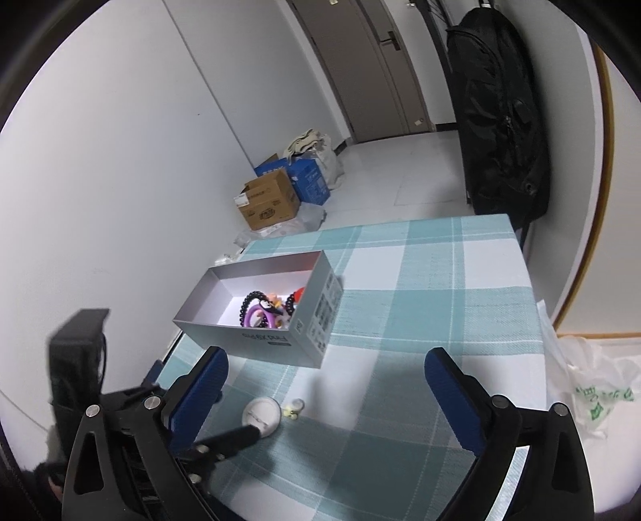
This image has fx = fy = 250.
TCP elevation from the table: 8 centimetres.
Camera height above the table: 19 centimetres.
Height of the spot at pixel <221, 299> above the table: 2 centimetres.
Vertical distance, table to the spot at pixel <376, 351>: 0 centimetres.
